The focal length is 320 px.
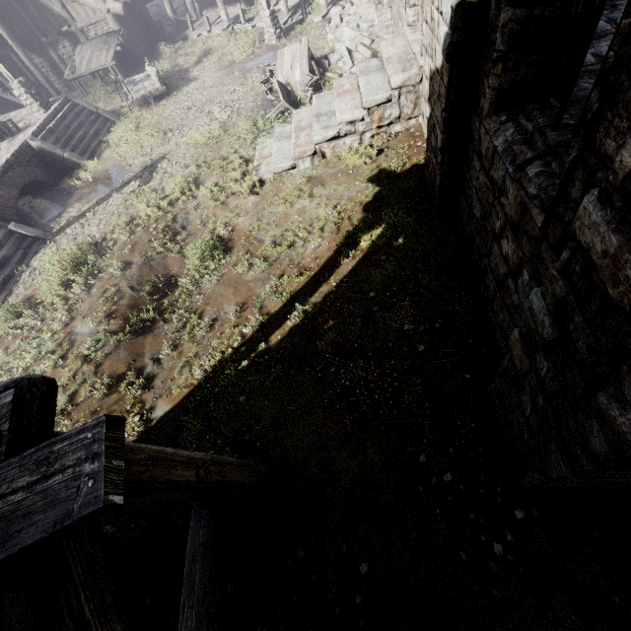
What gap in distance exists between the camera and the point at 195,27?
20.2 m

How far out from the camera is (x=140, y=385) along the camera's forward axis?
711 centimetres

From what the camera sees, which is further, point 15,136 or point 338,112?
point 15,136

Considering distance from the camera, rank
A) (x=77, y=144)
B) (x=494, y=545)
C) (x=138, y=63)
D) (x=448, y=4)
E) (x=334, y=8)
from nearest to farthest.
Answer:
1. (x=494, y=545)
2. (x=448, y=4)
3. (x=77, y=144)
4. (x=334, y=8)
5. (x=138, y=63)

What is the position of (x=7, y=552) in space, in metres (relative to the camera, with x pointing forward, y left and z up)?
(1.38, 1.35, -1.04)

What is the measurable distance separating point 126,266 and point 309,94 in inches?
354

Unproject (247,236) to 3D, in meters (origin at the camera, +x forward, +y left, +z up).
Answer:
(9.20, 1.97, 2.32)

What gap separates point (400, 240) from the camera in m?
6.64

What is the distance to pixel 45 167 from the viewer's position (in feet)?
42.8

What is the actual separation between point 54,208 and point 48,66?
15781 millimetres

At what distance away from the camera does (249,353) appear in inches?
265

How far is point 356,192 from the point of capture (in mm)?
7980

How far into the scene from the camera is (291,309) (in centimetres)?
704

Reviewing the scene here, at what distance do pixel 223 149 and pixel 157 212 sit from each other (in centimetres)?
357

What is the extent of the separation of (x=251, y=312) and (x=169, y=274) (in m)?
3.55

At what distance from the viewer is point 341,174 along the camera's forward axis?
870 centimetres

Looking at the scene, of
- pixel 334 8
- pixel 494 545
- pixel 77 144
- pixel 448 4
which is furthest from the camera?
pixel 334 8

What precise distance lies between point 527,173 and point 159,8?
1417 inches

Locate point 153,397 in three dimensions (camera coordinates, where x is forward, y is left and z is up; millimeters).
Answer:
(6867, 3530, -1792)

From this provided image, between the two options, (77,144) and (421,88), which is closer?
(421,88)

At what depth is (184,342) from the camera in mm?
7512

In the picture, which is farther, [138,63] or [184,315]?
[138,63]

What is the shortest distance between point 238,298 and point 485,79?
6.19 meters
